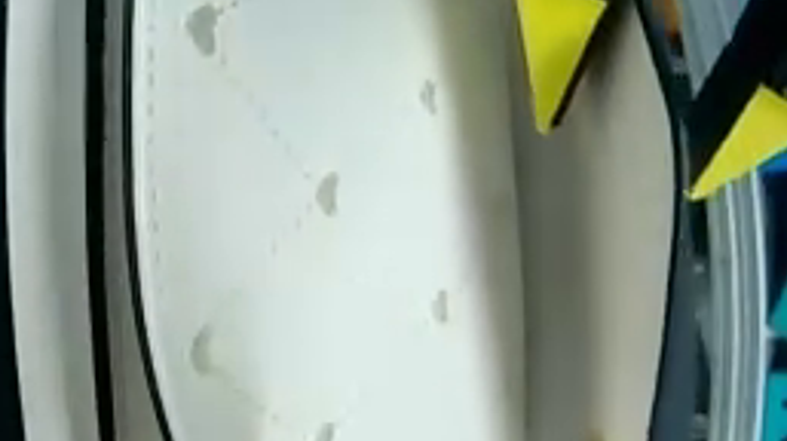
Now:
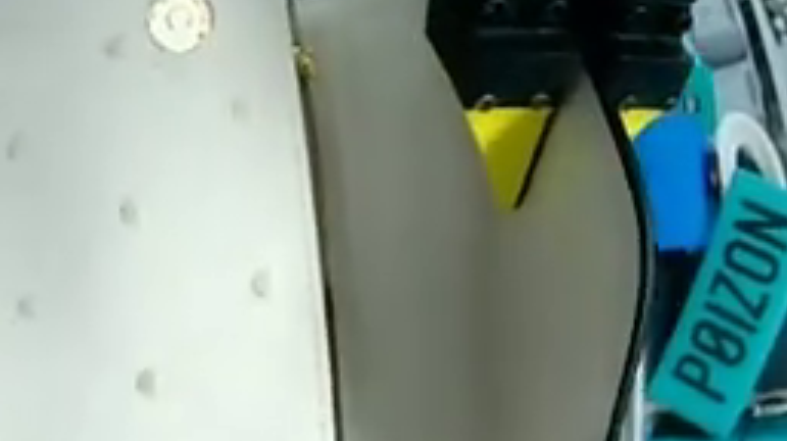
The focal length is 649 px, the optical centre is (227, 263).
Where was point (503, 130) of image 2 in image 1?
moved
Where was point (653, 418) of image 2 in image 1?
[774, 349]
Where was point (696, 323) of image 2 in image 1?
out of view
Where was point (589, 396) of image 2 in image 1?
moved
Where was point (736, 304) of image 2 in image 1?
out of view
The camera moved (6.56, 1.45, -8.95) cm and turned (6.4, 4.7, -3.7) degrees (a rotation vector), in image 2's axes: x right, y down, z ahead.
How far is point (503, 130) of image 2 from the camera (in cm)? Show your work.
Same point in image 1: it moved, so can't triangulate
Depth ≈ 11.9 cm
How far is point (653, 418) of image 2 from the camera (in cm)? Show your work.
Same point in image 1: (774, 349)
Lens distortion: too large to triangulate
Depth ≈ 78.7 cm
